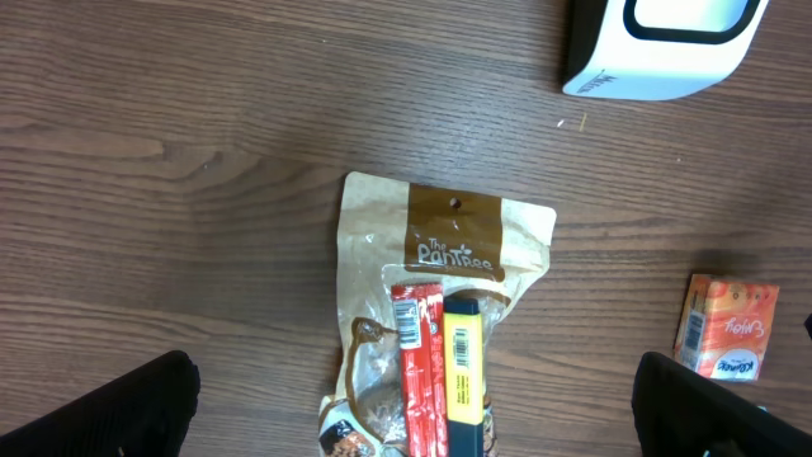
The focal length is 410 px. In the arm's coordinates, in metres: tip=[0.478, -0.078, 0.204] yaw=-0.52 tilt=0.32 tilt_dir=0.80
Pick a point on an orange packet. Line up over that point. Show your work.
Orange packet: at (726, 324)
Spot straight below the gripper: (384, 242)
Offset right in the picture ≈ 0.248 m
Offset up in the picture ≈ -0.063 m
Picture right, in the arm's axes = (cos(yaw), sin(yaw)) = (cos(-0.52), sin(-0.52)) = (0.868, -0.497)
Picture up, in the arm's axes = (-sin(yaw), cos(yaw)) = (0.497, 0.868)
Move = offset right × picture right + offset up × picture up = 0.248 × (0.868, -0.497) + (-0.063) × (0.497, 0.868) = (0.184, -0.178) m
New position = tip + move = (0.478, -0.078) + (0.184, -0.178) = (0.662, -0.256) m
Length of the move = √(0.184² + (-0.178)²) = 0.256 m
Lined up before the move (within 0.02 m)? 0.256 ≥ 0.02, so no
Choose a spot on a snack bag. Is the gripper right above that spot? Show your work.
Snack bag: at (458, 240)
Spot straight below the gripper: (384, 242)
Offset right in the picture ≈ 0.051 m
Offset up in the picture ≈ -0.001 m
Picture right, in the arm's axes = (cos(yaw), sin(yaw)) = (cos(-0.52), sin(-0.52)) = (0.868, -0.497)
Picture up, in the arm's axes = (-sin(yaw), cos(yaw)) = (0.497, 0.868)
Move = offset right × picture right + offset up × picture up = 0.051 × (0.868, -0.497) + (-0.001) × (0.497, 0.868) = (0.044, -0.026) m
New position = tip + move = (0.478, -0.078) + (0.044, -0.026) = (0.522, -0.104) m
Length of the move = √(0.044² + (-0.026)²) = 0.051 m
Lined up (within 0.02 m)? 0.051 ≥ 0.02, so no
